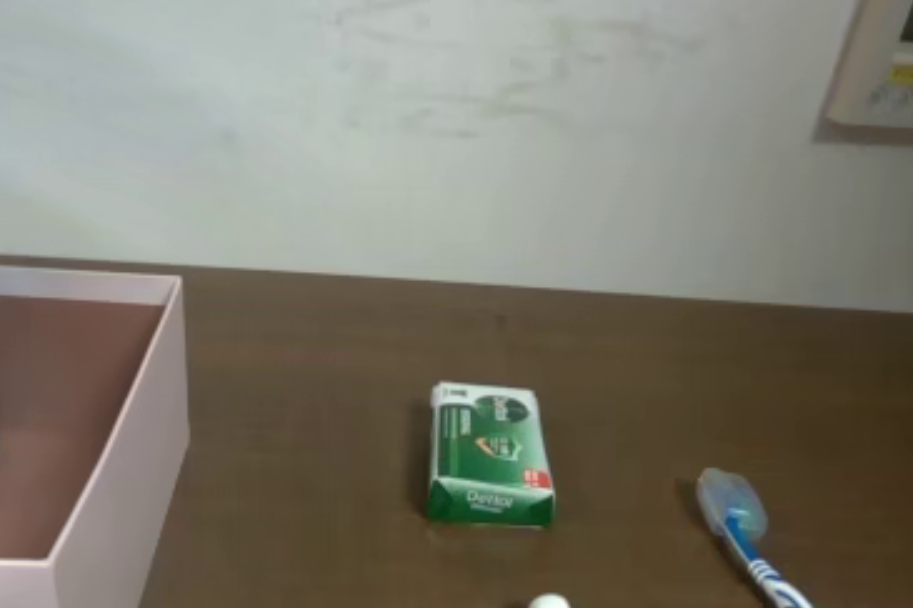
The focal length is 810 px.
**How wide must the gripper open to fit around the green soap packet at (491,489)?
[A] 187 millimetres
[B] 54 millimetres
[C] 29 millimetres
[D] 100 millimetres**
[B]

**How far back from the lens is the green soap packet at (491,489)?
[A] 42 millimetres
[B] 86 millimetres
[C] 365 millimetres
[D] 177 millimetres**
[C]

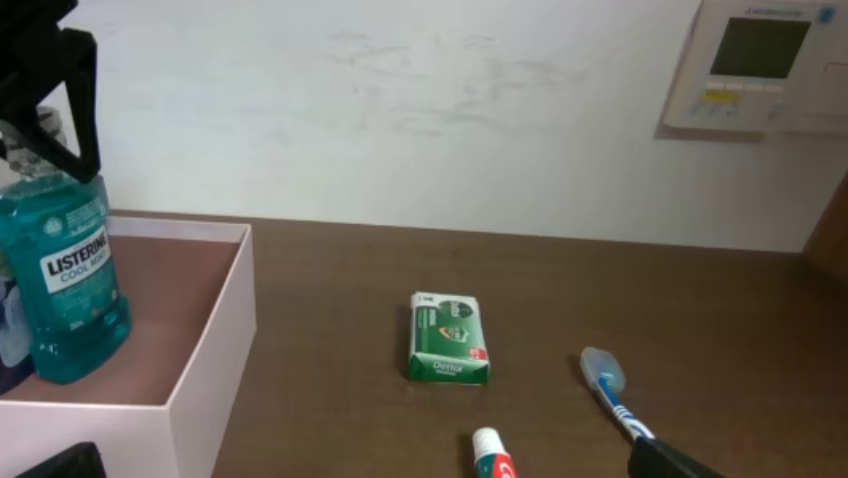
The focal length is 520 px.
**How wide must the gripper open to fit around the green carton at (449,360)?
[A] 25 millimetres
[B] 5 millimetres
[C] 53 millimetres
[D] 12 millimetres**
[C]

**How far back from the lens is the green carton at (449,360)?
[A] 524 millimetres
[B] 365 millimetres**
[B]

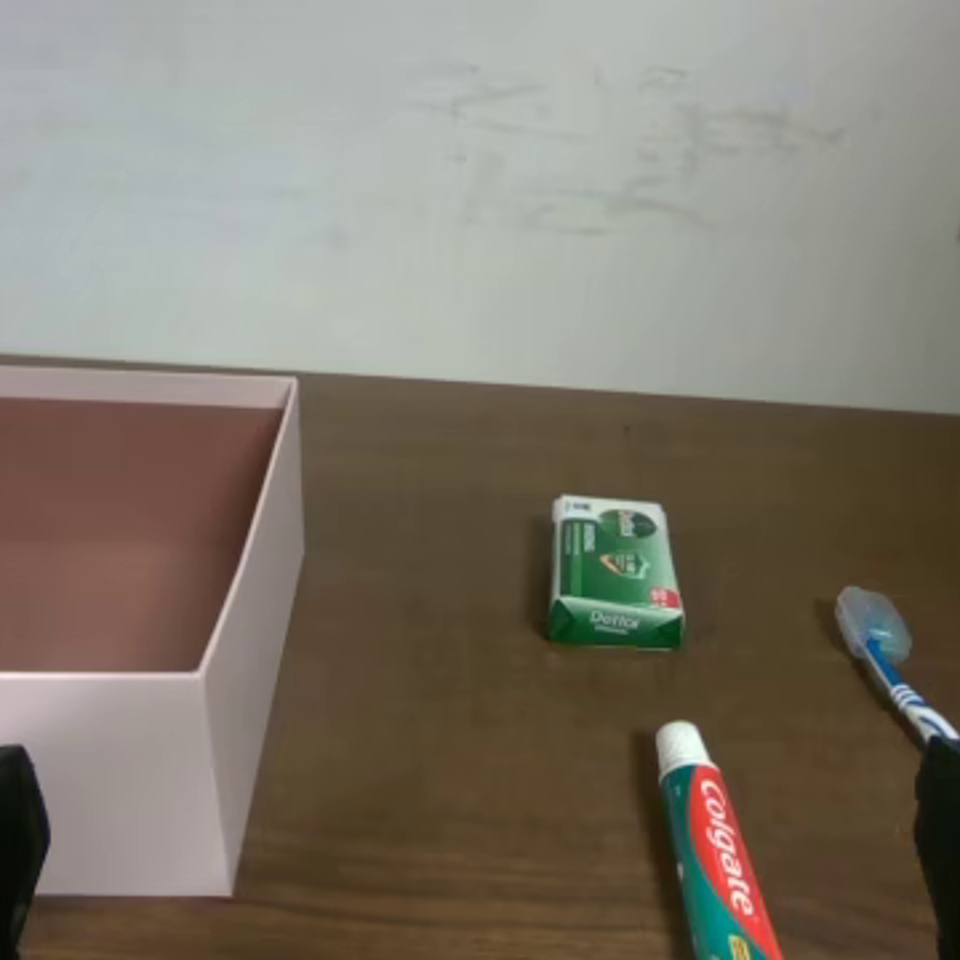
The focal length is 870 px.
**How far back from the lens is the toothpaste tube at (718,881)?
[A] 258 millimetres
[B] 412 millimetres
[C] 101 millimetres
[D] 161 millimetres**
[A]

